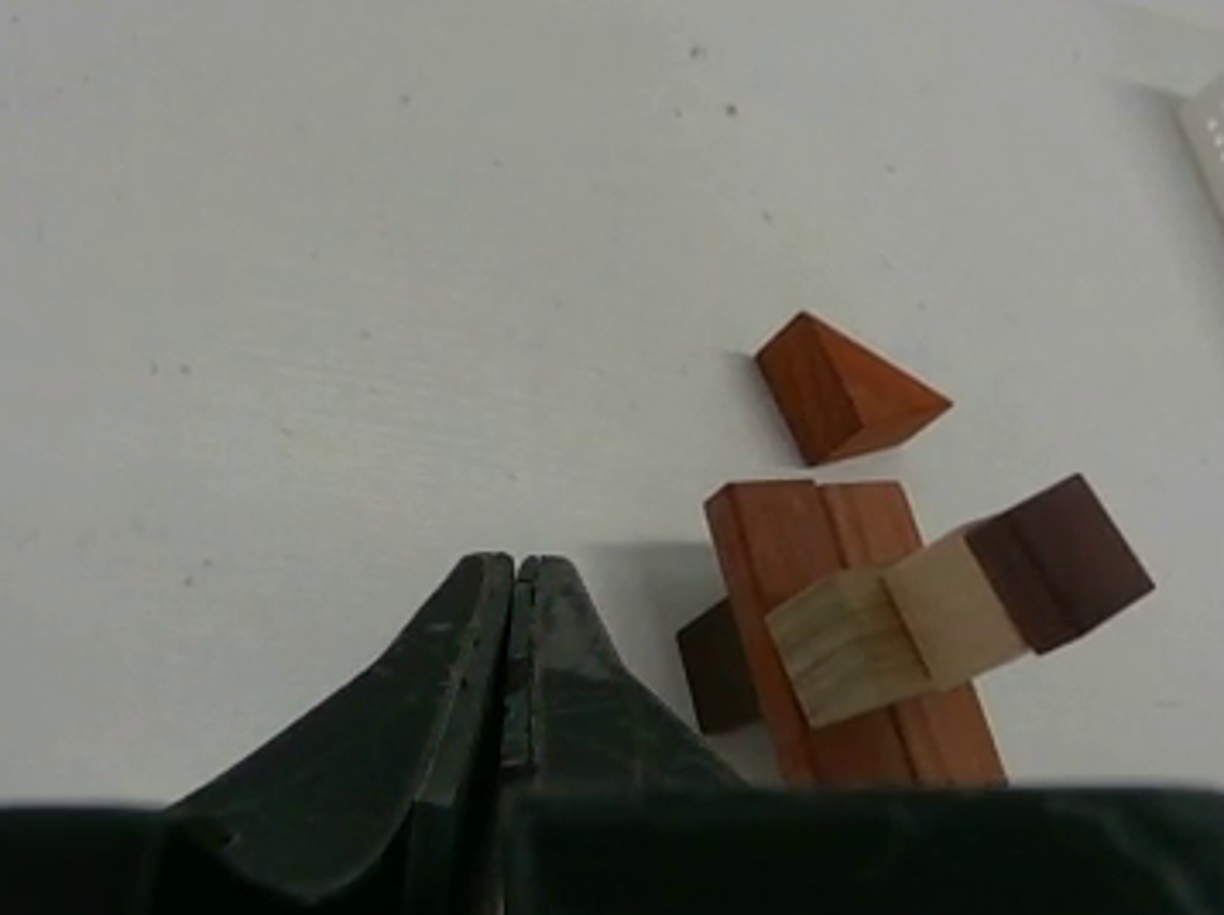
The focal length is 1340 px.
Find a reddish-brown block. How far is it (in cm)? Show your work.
Location: (848, 402)
Opposite edges: (759, 357), (899, 443)
Size in pixels = √((899 - 759)² + (443 - 357)²) = 164 px
Actual size ≈ 5.1 cm
Distance = focal length · actual size / size in pixels = 1340 · 5.1 / 164 = 41.7 cm
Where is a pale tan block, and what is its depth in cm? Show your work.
Location: (841, 639)
Opposite edges: (815, 586), (872, 707)
Size in pixels = √((872 - 815)² + (707 - 586)²) = 134 px
Actual size ≈ 3.0 cm
Distance = focal length · actual size / size in pixels = 1340 · 3.0 / 134 = 30.0 cm
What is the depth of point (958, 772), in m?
0.330
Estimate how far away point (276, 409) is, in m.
0.341
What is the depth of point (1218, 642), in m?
0.455
